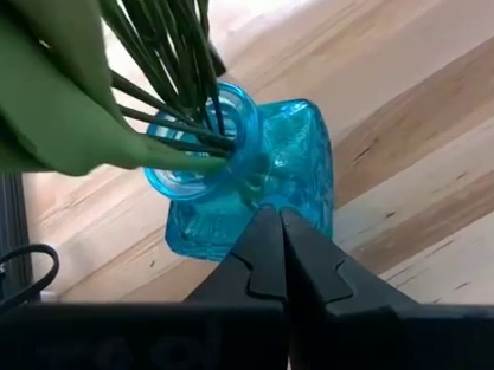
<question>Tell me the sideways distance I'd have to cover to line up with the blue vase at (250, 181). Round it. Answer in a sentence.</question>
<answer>Seen from the wrist camera, the blue vase at (250, 181) is offset from the fingertips by 1 cm left.</answer>
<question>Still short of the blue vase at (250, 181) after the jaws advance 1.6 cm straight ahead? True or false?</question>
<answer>true</answer>
